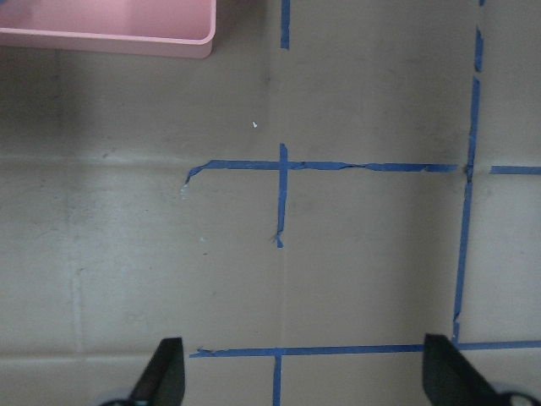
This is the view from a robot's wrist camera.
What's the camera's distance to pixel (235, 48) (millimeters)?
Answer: 448 millimeters.
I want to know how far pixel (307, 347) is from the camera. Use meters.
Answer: 0.509 meters.
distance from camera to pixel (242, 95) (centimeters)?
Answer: 45.6 centimeters.
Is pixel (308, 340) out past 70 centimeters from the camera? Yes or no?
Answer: No.
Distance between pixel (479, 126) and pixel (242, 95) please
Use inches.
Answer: 11.7 inches.
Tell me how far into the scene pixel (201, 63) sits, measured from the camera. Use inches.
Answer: 17.6 inches.
